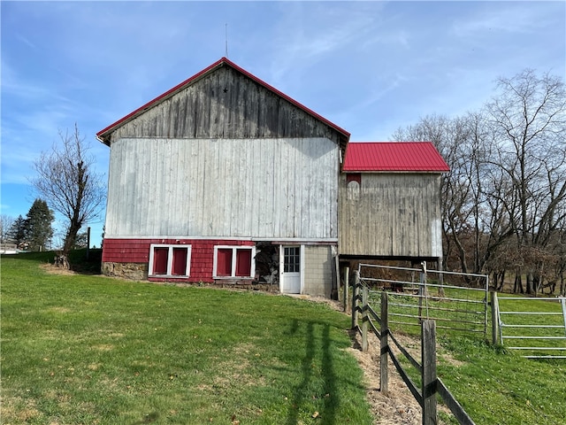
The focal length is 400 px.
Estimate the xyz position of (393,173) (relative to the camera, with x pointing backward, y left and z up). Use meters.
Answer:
(-19.36, -5.30, 1.85)

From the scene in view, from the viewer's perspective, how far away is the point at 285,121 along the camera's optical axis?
18156 mm

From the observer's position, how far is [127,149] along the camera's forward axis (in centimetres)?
1873

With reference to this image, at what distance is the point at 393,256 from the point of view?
62.8 ft

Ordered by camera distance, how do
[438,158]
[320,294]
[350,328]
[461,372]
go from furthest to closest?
[438,158], [320,294], [350,328], [461,372]

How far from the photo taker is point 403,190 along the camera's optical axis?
1930 centimetres

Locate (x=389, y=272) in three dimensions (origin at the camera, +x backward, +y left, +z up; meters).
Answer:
(-24.05, -6.37, -3.57)

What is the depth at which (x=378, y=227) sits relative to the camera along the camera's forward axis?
19.3 m

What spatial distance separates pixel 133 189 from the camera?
18.5 m

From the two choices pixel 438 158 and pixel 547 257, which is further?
pixel 547 257

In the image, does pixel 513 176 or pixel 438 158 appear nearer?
pixel 438 158

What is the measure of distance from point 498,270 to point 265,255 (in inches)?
991

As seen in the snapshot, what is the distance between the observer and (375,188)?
768 inches

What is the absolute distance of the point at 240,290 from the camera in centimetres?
1711

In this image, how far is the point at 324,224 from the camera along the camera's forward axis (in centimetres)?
1752

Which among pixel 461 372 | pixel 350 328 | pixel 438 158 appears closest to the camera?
pixel 461 372

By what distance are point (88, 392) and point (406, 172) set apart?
55.3 feet

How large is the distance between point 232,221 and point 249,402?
13.1 m

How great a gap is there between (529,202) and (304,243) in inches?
1047

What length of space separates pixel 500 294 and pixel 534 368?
2222 centimetres

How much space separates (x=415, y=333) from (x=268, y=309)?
4283mm

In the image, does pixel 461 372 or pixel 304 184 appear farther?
pixel 304 184

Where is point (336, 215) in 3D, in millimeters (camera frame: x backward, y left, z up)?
(-17484, -2327, -135)
